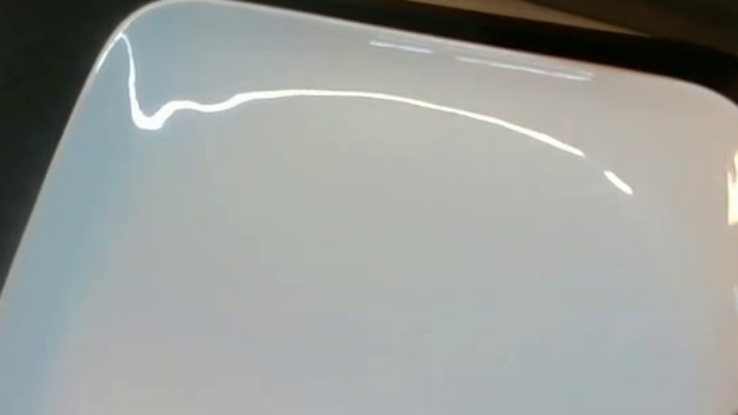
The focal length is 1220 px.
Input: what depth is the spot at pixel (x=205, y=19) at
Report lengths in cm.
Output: Its depth is about 43.8 centimetres.
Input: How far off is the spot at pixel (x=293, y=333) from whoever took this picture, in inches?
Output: Roughly 15.6 inches.
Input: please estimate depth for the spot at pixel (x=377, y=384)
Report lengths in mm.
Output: I'd estimate 393 millimetres.
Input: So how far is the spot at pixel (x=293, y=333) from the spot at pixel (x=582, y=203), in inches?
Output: Somewhere around 4.4 inches.
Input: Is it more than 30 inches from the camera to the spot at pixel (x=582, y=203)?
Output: no
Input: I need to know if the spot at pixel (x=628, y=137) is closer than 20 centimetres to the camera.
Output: no
